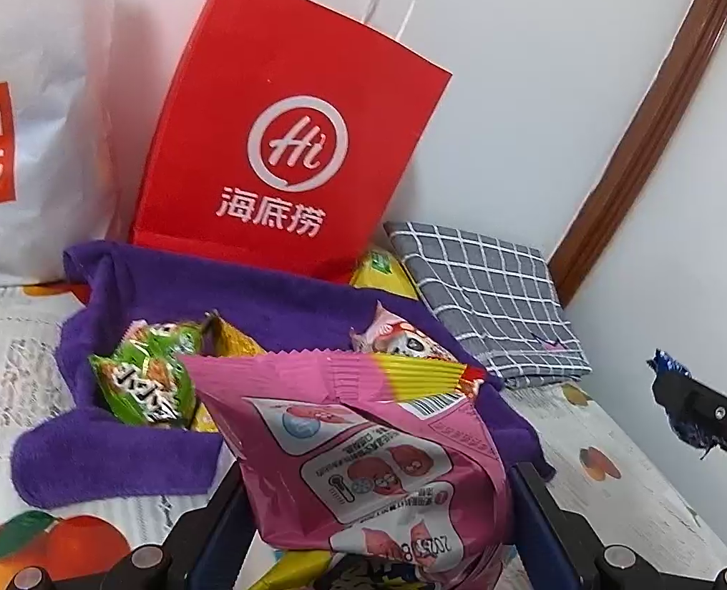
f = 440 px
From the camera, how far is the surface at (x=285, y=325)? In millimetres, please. 388 mm
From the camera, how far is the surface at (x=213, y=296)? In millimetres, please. 368 mm
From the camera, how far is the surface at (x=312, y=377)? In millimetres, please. 106 mm
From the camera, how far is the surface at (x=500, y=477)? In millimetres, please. 94 mm
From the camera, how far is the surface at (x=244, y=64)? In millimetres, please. 295 mm
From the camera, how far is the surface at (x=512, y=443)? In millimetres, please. 317 mm
